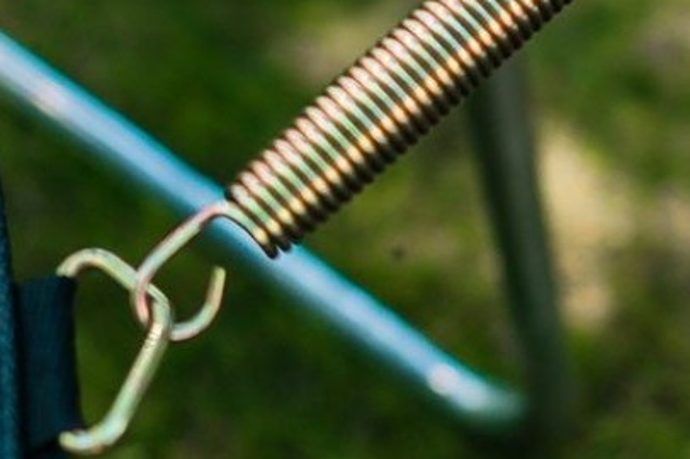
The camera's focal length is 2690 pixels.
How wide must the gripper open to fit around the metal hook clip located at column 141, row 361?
30 millimetres.

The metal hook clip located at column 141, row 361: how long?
43 millimetres.

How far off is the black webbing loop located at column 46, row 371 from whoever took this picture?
638 millimetres.

